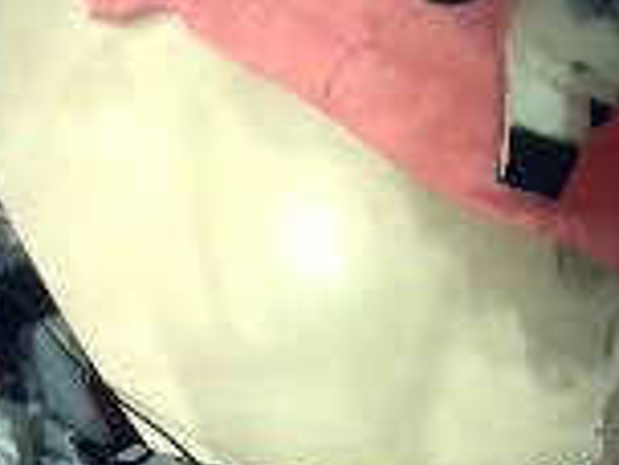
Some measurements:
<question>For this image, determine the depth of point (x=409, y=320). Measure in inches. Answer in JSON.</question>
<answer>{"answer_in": 6.2}</answer>
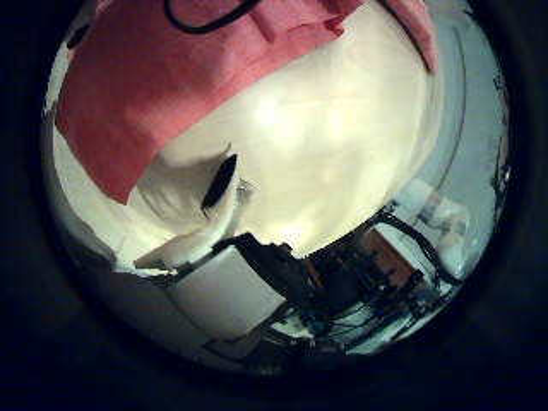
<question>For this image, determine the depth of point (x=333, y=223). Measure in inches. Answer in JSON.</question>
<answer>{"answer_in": 4.9}</answer>
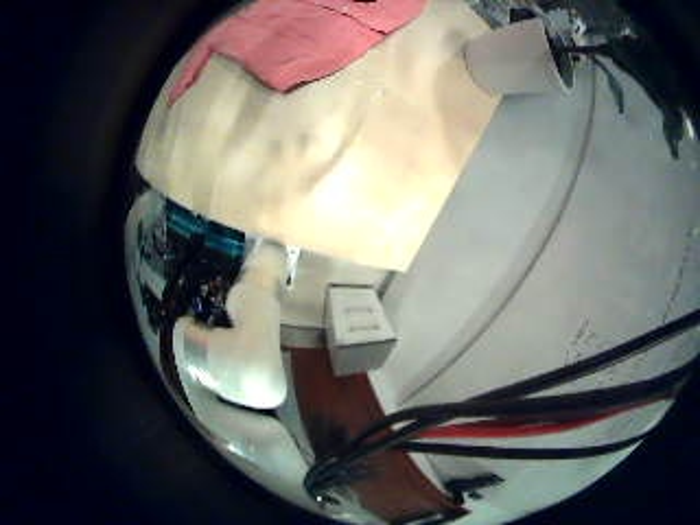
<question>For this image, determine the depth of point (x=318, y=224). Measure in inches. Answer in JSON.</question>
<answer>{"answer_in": 11.6}</answer>
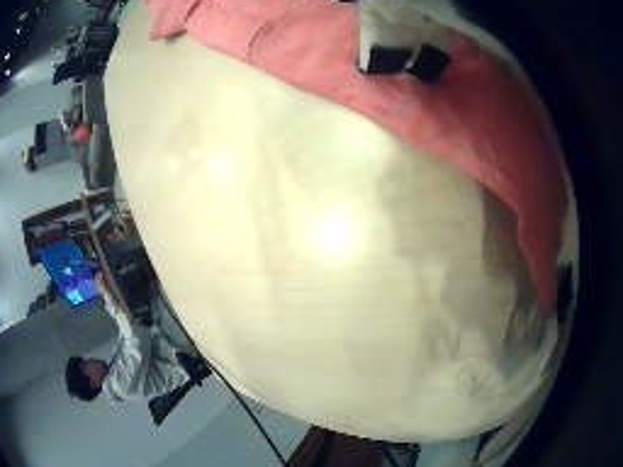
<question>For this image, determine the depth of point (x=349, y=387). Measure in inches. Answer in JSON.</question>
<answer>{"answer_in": 4.7}</answer>
